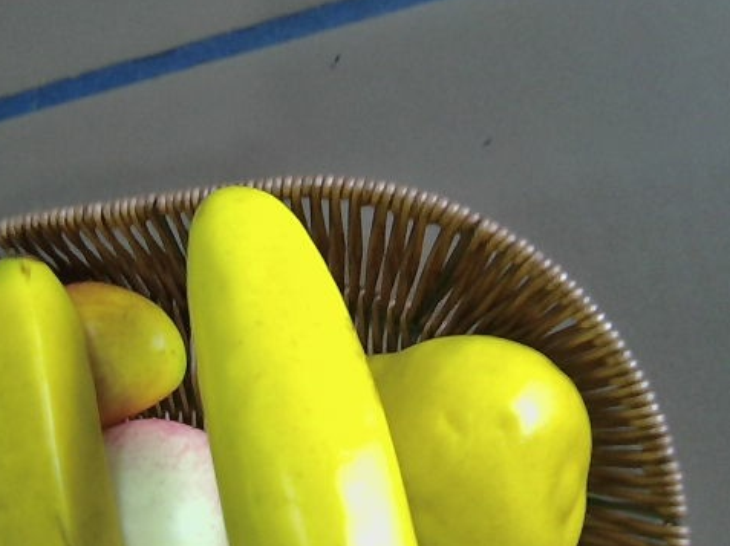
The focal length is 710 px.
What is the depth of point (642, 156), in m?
0.25
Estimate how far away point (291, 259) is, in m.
0.15
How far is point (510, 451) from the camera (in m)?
0.19
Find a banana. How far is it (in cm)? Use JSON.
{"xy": [317, 520], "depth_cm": 12.6}
